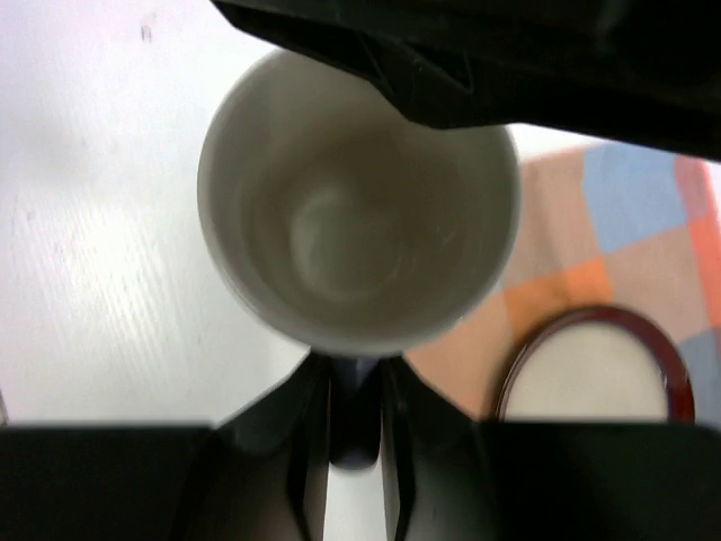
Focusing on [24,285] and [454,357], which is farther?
[454,357]

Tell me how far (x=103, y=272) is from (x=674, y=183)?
47.9 centimetres

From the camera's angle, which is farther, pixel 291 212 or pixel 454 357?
pixel 454 357

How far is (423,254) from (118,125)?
24.9 centimetres

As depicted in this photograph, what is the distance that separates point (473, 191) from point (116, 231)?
25.3 centimetres

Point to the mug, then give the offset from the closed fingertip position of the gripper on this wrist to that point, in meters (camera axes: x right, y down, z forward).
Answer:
(358, 214), offset (0.001, -0.039, 0.001)

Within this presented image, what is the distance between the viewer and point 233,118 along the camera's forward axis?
0.361 feet

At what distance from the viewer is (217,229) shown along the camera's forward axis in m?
0.107

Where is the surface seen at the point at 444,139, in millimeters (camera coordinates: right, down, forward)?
(26, -38, 129)

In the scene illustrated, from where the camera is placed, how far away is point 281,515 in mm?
62

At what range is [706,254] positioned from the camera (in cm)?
41.3

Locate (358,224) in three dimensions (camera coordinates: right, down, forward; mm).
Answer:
(1, -15, 152)

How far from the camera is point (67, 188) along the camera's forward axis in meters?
0.283

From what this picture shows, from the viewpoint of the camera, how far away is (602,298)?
0.386 metres

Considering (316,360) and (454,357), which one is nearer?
(316,360)

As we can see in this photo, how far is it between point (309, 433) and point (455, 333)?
295 mm

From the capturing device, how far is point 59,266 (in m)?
0.282

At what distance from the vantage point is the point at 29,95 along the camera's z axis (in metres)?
0.277
